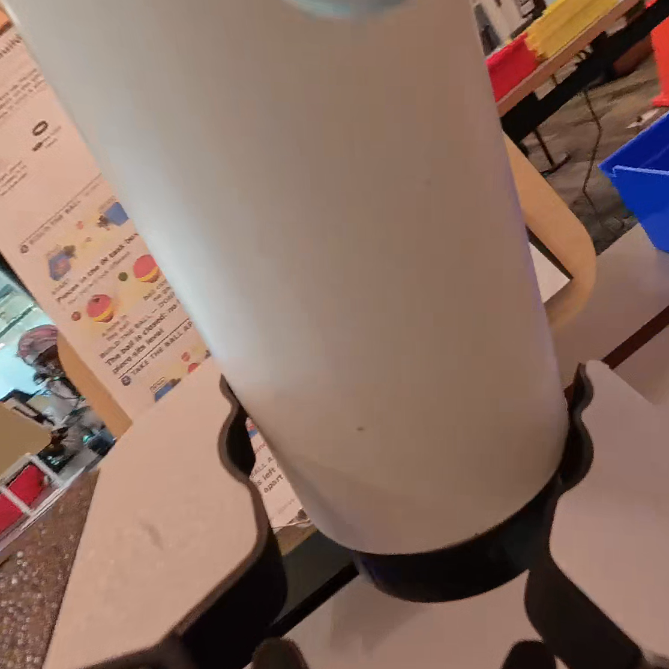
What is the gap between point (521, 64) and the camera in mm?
1578

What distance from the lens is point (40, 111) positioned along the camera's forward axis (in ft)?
1.40

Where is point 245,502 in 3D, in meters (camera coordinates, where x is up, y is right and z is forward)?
(-0.028, -0.014, 0.080)

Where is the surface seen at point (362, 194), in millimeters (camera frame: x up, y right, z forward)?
(19, 5, 72)

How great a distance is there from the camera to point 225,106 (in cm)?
7.1

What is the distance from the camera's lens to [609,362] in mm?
374

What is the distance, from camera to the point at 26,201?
40.8 centimetres

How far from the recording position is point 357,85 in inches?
2.70

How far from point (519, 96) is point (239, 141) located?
1.69 meters

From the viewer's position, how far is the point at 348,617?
1.157 ft

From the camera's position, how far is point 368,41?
0.07m

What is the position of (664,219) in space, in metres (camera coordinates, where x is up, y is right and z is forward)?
(0.098, 0.290, 0.394)

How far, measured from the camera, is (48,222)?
15.66 inches
